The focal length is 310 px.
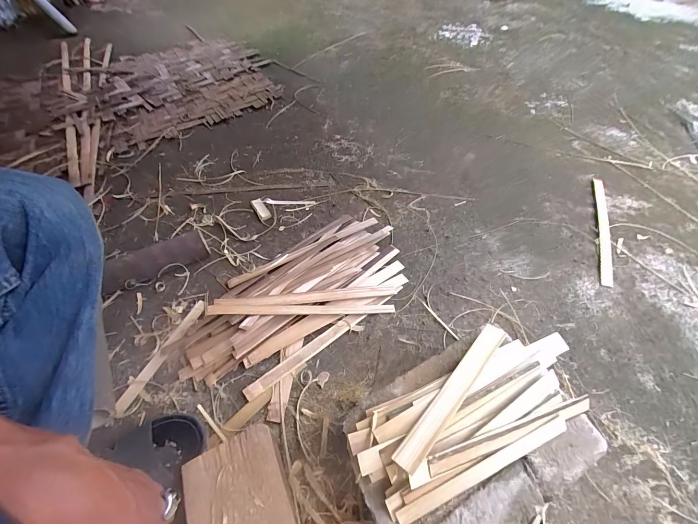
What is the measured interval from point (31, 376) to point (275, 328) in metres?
0.310

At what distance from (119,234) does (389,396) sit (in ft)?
2.384

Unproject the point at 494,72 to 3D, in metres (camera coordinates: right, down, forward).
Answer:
(0.526, -0.683, 1.127)

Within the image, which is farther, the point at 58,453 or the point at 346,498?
the point at 346,498

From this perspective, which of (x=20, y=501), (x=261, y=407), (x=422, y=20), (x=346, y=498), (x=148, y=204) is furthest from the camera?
(x=422, y=20)

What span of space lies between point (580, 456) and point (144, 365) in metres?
0.667

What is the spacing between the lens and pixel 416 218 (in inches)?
29.58

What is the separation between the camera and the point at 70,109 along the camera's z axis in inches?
42.47

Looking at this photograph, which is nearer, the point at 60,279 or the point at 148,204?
the point at 60,279

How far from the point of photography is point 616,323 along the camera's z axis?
0.568 meters

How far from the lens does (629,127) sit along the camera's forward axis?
91.6 cm

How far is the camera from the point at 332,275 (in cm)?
62.8

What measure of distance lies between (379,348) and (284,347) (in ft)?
0.567

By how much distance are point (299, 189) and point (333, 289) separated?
0.344 meters

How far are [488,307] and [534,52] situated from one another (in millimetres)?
1187

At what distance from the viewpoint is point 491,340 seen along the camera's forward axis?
1.433 ft

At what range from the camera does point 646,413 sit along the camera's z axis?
1.582 ft

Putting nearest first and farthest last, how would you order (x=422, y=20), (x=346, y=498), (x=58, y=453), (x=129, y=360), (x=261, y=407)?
(x=58, y=453), (x=346, y=498), (x=261, y=407), (x=129, y=360), (x=422, y=20)

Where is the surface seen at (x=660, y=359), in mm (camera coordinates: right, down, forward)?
(527, 165, 530)

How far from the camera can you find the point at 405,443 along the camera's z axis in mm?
352

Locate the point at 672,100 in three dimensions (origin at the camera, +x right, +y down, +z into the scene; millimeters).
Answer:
(1011, -505, 977)

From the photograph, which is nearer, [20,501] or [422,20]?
[20,501]

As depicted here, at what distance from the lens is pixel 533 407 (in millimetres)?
376
